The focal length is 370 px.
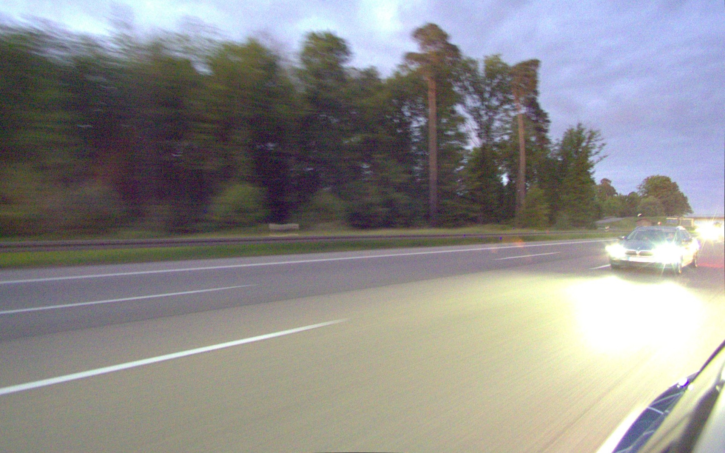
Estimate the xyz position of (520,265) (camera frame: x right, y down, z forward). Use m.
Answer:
(5.83, 1.48, 13.39)

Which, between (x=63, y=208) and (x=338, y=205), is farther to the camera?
(x=338, y=205)

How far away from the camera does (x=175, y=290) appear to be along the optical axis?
26.3 ft

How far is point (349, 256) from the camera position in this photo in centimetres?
1620

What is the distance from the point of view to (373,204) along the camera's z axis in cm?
4086

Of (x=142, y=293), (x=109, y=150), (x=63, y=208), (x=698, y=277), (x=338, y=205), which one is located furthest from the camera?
(x=109, y=150)

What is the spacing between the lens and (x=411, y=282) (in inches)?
365

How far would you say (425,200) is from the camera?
5281 centimetres

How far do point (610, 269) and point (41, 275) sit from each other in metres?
17.1

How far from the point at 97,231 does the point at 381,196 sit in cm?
2666

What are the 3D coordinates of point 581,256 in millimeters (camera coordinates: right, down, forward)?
(10003, 1498, 16766)

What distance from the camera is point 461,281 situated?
31.5 ft

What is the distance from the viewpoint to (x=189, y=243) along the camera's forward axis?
14629mm

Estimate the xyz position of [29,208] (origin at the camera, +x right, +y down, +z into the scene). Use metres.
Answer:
(-17.37, -0.72, 19.84)

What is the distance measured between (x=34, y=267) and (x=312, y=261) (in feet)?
29.0

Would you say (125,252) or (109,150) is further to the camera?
(109,150)

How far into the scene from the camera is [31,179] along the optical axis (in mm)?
20887

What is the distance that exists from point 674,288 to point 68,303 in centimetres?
1280

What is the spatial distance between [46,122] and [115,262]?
18.6 metres

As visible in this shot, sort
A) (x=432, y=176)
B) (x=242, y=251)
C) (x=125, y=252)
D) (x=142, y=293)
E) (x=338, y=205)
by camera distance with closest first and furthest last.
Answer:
(x=142, y=293) < (x=125, y=252) < (x=242, y=251) < (x=338, y=205) < (x=432, y=176)

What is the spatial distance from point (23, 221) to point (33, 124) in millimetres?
8524

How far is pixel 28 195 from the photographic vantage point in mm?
20381

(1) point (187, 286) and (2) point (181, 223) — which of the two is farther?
(2) point (181, 223)
